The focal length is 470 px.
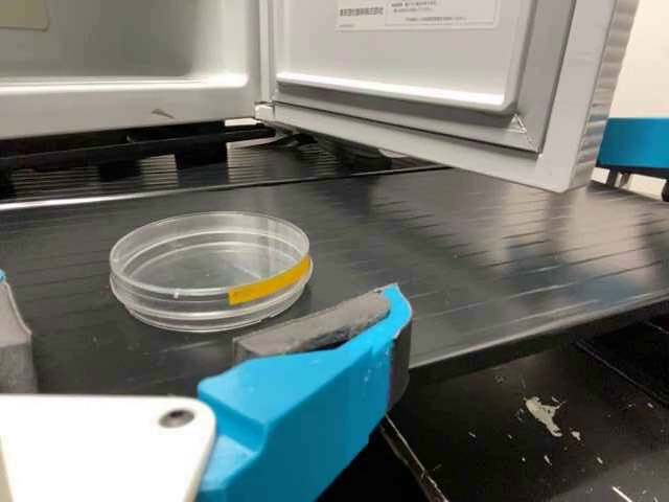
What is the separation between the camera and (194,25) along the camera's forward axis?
53.7 cm

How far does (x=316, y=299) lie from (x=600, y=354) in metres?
0.349

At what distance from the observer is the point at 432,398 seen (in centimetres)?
39.0

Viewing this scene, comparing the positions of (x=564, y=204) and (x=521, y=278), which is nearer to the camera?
(x=521, y=278)

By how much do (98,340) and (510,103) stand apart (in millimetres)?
248

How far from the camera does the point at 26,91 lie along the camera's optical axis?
34.5 centimetres

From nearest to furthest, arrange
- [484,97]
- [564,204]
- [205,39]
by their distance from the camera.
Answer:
[484,97]
[564,204]
[205,39]

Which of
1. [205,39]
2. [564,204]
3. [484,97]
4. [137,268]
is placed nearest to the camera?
[137,268]

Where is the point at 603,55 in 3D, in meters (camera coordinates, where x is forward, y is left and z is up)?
(0.241, -0.140, 0.098)

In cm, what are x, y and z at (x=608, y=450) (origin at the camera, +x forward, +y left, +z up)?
(34.7, -20.5, -14.9)

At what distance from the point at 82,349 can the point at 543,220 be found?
306 mm

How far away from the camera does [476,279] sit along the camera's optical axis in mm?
255

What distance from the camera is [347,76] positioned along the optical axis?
391 mm

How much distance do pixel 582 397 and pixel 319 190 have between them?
0.282 meters

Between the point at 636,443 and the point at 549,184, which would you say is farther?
the point at 636,443

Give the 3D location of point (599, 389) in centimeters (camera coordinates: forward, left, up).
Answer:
(41.0, -23.3, -12.3)

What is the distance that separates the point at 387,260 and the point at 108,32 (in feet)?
1.830

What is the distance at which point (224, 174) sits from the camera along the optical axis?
0.437 m

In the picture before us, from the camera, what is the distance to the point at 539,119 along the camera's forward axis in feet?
0.883

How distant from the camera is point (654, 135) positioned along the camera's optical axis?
1.013 feet

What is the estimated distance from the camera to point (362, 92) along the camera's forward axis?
1.209 feet

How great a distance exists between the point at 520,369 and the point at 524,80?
26.9cm

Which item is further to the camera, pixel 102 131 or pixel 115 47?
pixel 115 47
